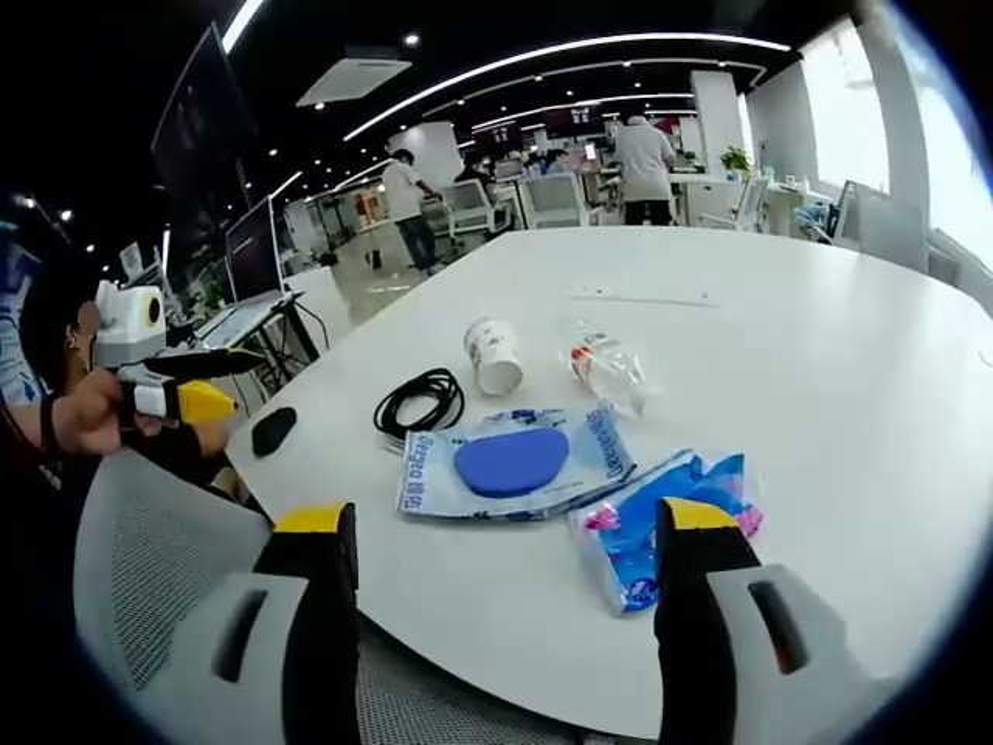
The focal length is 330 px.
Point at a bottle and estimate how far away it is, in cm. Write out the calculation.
Pixel: (605, 365)
Edges: (590, 388), (622, 346)
Size in the image = √((622 - 590)² + (388 - 346)²) = 53 px
Actual size ≈ 5.7 cm
Depth = focal length · actual size / size in the image = 330 · 5.7 / 53 = 35.5 cm
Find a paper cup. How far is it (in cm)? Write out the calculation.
Pixel: (491, 340)
Edges: (483, 321), (506, 393)
Size in the image = √((506 - 483)² + (393 - 321)²) = 76 px
Actual size ≈ 9.5 cm
Depth = focal length · actual size / size in the image = 330 · 9.5 / 76 = 41.2 cm
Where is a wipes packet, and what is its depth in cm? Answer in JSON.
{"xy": [598, 464], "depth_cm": 26.5}
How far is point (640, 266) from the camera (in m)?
0.646
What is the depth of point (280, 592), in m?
0.053
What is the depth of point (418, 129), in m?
4.337
